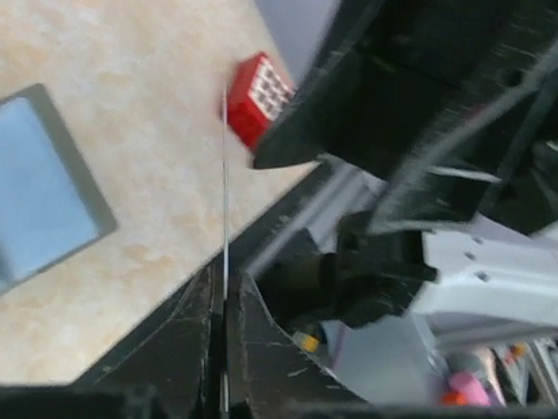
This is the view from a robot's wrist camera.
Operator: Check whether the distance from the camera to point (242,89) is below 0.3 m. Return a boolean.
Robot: False
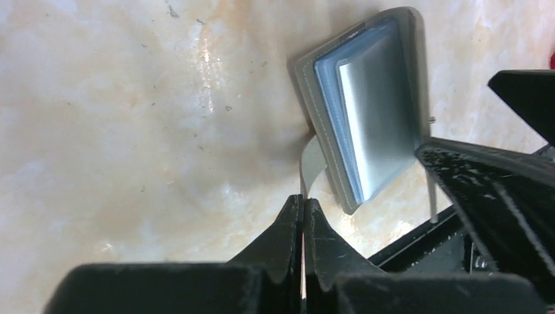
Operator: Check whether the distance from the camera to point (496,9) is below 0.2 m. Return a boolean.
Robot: False
